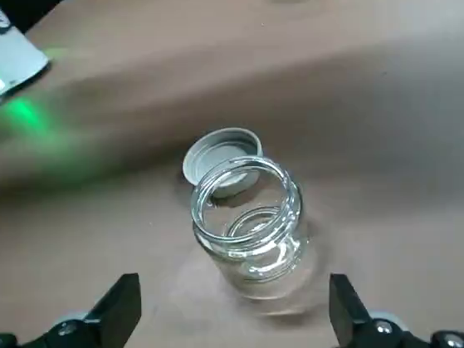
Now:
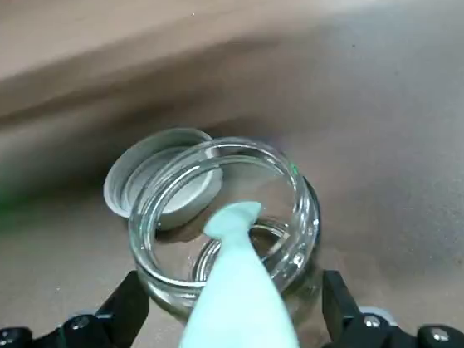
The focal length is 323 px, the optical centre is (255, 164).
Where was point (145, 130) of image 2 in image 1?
[213, 125]
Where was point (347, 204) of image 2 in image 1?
[340, 201]
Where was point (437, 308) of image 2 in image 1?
[376, 274]
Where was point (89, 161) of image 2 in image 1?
[172, 142]
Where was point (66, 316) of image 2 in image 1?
[153, 241]
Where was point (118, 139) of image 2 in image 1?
[193, 128]
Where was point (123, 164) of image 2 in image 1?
[195, 150]
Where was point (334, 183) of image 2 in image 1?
[335, 185]
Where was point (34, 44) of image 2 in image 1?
[136, 37]
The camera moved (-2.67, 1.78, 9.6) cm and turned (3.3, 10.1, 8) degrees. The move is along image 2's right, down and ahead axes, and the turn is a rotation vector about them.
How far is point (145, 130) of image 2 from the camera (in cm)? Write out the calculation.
In image 1: (213, 125)
Lens distortion: small
Corrected for the turn = (213, 125) rotated by (-3.3, -10.1, -8) degrees = (150, 153)
Disparity in y = 153 - 130 = 23 px
Pixels from centre = 153 - 164 = -11 px
Depth = (focal length * move down - pixels from centre * move ahead) / disparity = (323 * 1.78 - (-11) * 9.6) / 23 = (574.94 - (-105.6)) / 23 = 680.54 / 23 = 29.6 cm
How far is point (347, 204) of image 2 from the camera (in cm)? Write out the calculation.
In image 1: (340, 201)
Lens distortion: small
Corrected for the turn = (340, 201) rotated by (-3.3, -10.1, -8) degrees = (287, 210)
Disparity in x = 287 - 347 = -60 px
Pixels from centre = 287 - 255 = 32 px
Depth = (focal length * move right - pixels from centre * move ahead) / disparity = (323 * (-2.67) - 32 * 9.6) / (-60) = (-862.41 - 307.2) / (-60) = -1169.61 / (-60) = 19.5 cm
